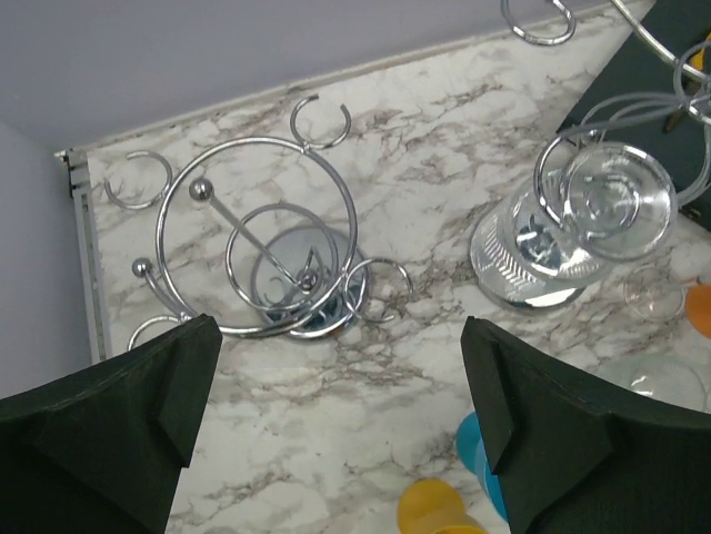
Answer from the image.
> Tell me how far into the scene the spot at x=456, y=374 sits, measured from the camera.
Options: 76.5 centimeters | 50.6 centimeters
50.6 centimeters
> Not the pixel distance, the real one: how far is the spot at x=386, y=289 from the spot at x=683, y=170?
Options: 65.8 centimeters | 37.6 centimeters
37.6 centimeters
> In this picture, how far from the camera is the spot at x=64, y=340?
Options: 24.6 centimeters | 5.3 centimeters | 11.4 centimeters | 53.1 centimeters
53.1 centimeters
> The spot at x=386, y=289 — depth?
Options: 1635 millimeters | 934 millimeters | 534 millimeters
534 millimeters
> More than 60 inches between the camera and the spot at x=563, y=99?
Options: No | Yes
No
